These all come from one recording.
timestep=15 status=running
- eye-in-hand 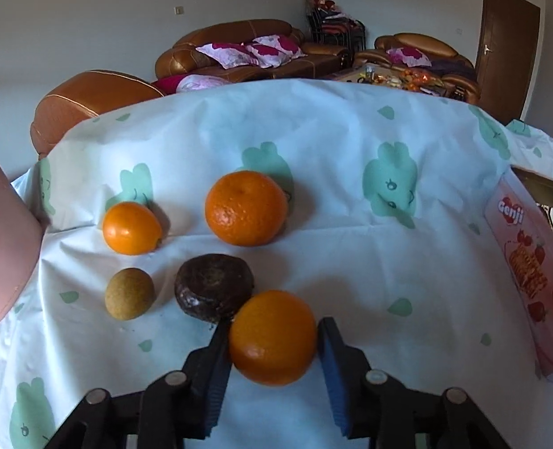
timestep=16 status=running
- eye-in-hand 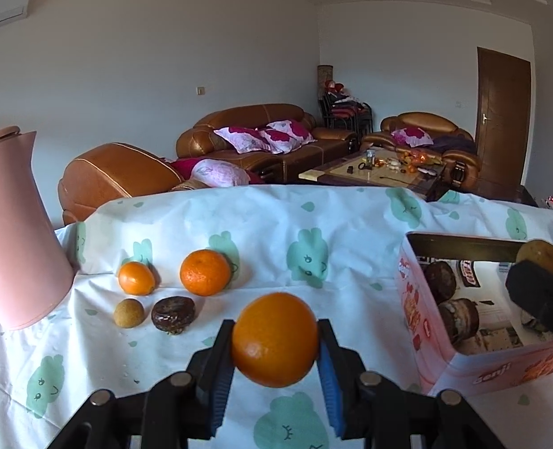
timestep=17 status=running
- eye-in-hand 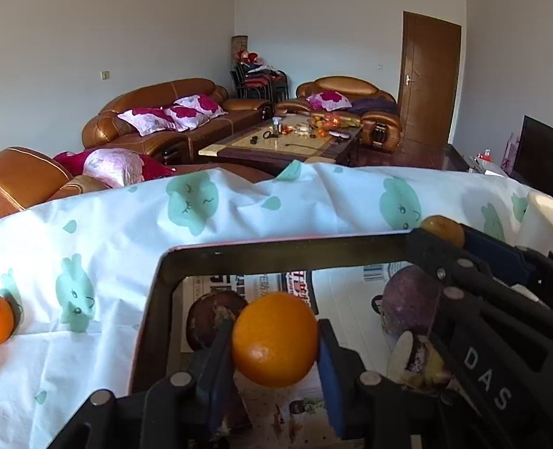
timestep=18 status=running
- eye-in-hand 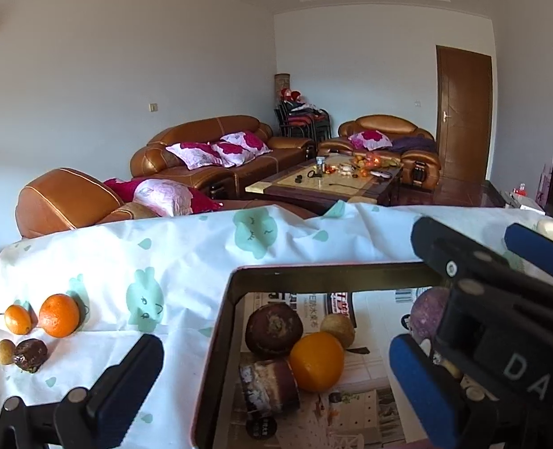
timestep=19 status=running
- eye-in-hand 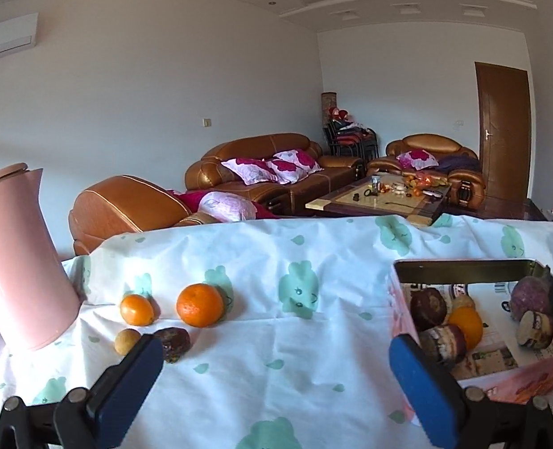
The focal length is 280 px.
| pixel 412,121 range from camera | 3.698 m. |
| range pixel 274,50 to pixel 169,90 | 1.866 m. |
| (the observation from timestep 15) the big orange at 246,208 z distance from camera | 0.146 m. |
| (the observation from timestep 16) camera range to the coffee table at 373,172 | 1.732 m. |
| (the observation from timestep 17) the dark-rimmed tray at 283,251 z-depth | 0.182 m. |
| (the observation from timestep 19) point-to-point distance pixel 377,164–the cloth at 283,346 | 3.555 m. |
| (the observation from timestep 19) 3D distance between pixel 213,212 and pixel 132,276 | 1.048 m. |
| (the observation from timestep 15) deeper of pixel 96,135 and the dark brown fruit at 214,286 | Pixel 96,135. |
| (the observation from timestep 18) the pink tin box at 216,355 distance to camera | 0.148 m. |
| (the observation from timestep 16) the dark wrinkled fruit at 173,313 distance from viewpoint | 0.196 m. |
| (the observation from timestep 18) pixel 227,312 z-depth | 0.187 m. |
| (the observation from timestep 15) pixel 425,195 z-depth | 0.182 m. |
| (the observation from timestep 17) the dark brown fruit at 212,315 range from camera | 0.144 m. |
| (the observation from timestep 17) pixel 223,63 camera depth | 3.694 m. |
